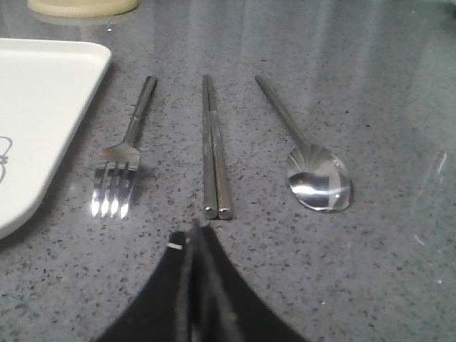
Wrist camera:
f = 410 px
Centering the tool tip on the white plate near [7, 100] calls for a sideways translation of 142 millimeters left.
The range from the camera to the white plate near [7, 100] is 316 millimeters.
